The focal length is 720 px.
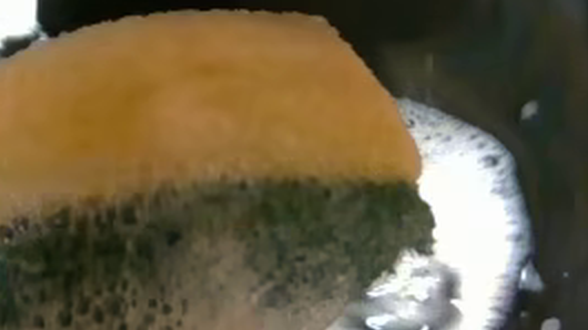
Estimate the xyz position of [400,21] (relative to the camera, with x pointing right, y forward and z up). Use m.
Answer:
(0.020, 0.145, 0.028)

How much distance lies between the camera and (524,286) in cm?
17.3

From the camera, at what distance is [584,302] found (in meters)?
0.18

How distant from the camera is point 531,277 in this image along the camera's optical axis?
173 millimetres

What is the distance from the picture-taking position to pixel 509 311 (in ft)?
0.57

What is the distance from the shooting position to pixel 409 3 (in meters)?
0.14

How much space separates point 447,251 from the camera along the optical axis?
16.7cm

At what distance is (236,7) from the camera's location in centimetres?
13.8

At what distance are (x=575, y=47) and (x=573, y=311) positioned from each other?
61mm

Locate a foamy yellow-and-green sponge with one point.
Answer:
[138, 211]

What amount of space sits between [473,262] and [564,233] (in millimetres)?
20

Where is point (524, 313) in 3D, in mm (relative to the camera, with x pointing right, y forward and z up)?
(50, 176, -33)

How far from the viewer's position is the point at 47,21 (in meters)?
0.13
